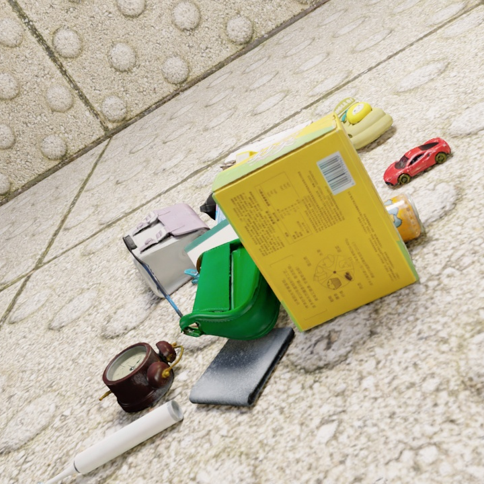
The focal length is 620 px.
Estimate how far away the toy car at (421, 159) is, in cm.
91.9
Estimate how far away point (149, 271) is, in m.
0.971
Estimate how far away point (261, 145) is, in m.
1.008
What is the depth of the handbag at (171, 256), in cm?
111.4
